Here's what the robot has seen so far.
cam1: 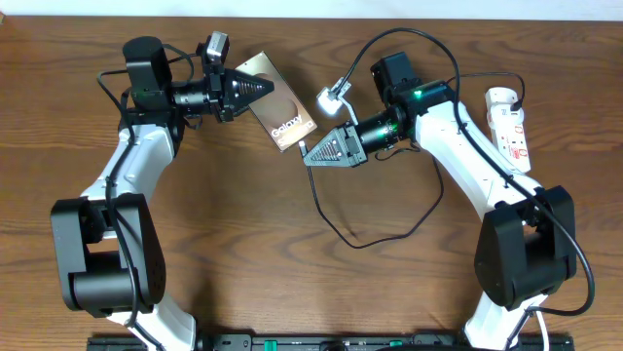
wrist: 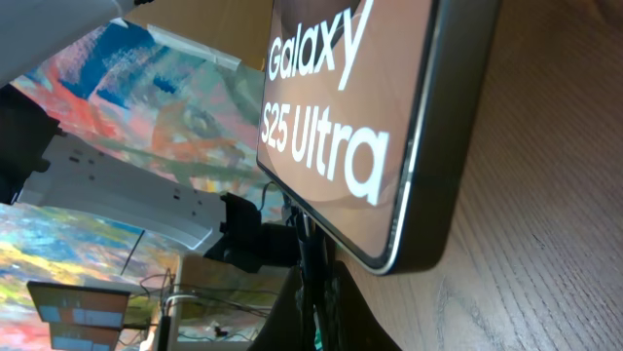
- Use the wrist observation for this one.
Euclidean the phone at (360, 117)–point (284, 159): 3.8 cm
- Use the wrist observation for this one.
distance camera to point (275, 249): 44.8 cm
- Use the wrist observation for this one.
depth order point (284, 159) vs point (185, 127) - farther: point (185, 127)
